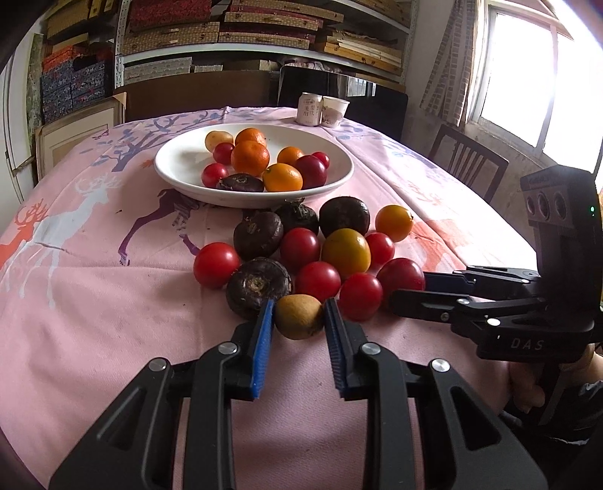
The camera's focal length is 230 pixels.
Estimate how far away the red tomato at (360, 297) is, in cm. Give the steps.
Actual span: about 2.8 cm
Endpoints: (340, 289), (380, 305)
Span in the image = sqrt((380 - 340)^2 + (305 - 289)^2) = 43 px
Depth = focal length * actual span / span in the image = 230 * 2.8 / 43 = 15.0 cm
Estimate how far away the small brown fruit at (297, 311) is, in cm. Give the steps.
Actual span: about 2.4 cm
Endpoints: (297, 294), (299, 340)
Span in the image = sqrt((299 - 297)^2 + (340 - 294)^2) = 46 px
Depth = focal length * actual span / span in the image = 230 * 2.4 / 46 = 12.0 cm
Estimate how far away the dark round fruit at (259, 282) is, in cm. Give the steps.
Actual span: about 4.2 cm
Endpoints: (229, 306), (282, 266)
Span in the image = sqrt((282 - 229)^2 + (306 - 266)^2) = 66 px
Depth = focal length * actual span / span in the image = 230 * 4.2 / 66 = 14.6 cm
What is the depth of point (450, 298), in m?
0.115
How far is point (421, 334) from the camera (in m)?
0.140
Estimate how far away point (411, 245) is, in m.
0.222
